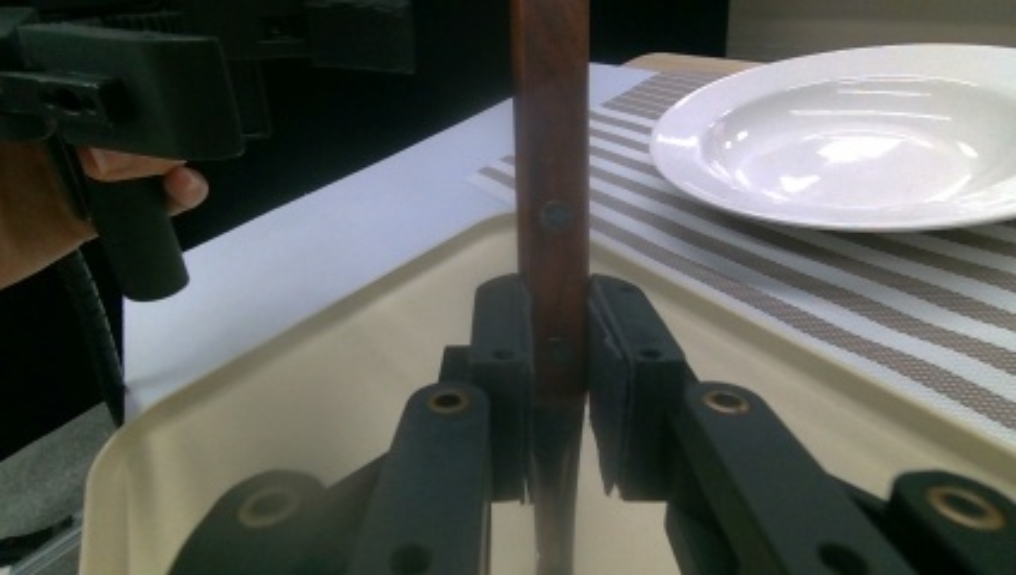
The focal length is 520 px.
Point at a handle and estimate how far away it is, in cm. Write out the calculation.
Position in the image: (132, 221)
Edge pixels: (121, 183), (154, 298)
Apparent size = √((154 - 121)² + (298 - 183)²) = 120 px
True size ≈ 5.1 cm
Depth = focal length · true size / apparent size = 520 · 5.1 / 120 = 22.1 cm
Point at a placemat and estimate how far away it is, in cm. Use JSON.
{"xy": [897, 300], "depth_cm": 21.8}
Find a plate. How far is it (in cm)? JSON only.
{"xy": [856, 140], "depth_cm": 31.0}
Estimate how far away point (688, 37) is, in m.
1.151
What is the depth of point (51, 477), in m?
1.323
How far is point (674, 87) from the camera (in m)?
0.453
